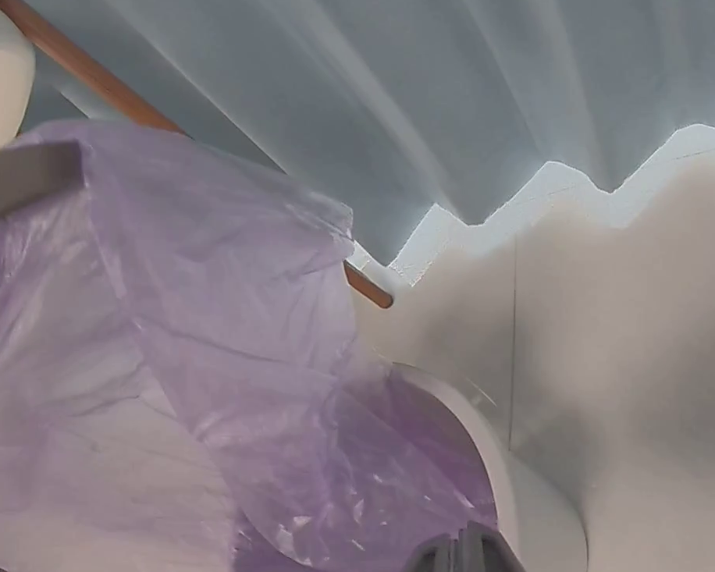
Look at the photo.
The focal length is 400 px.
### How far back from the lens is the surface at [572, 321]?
432 millimeters

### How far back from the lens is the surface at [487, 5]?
402 millimeters

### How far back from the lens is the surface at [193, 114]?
519 millimeters

